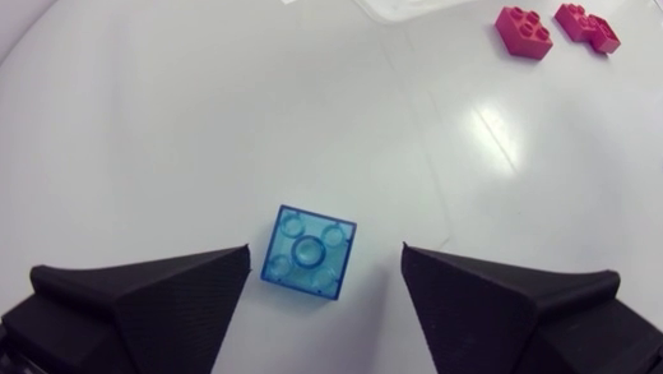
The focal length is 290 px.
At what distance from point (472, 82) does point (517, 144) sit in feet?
0.147

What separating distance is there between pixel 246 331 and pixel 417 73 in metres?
0.160

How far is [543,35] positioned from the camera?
0.446ft

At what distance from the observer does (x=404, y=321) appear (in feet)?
0.382

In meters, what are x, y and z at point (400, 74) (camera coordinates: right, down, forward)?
(0.039, -0.062, 0.149)

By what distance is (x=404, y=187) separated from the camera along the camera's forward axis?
0.133 meters

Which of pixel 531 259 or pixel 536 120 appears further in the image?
pixel 536 120

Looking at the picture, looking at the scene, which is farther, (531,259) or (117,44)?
(117,44)

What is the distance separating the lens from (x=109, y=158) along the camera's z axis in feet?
0.465

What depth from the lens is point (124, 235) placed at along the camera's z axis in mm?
129

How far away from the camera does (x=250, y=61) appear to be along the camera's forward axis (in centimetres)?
15.5

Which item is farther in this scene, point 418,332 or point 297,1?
point 297,1

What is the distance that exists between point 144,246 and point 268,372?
0.089 metres

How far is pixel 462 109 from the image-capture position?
0.143m

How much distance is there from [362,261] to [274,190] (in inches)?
2.04

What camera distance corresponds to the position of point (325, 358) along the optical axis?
0.113 m

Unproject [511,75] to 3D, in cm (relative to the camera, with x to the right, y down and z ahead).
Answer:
(11.6, -7.0, 15.0)

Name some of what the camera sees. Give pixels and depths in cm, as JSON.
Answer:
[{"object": "blue brick", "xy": [309, 253], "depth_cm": 10.7}]
